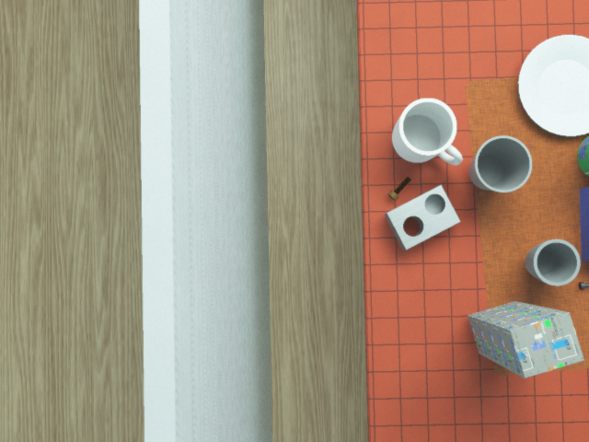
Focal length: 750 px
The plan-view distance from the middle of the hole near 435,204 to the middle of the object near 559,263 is 172 mm.
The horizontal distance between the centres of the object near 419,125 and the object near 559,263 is 245 mm.
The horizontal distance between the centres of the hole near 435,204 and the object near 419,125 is 98 mm.
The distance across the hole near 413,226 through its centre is 28 mm.
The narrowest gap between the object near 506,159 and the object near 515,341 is 148 mm.
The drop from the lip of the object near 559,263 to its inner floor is 64 mm.
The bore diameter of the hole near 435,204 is 28 mm.
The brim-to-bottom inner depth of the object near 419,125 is 84 mm.
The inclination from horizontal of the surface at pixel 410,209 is 0°.
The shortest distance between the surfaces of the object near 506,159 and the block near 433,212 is 43 mm.
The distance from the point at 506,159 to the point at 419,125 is 129 mm.
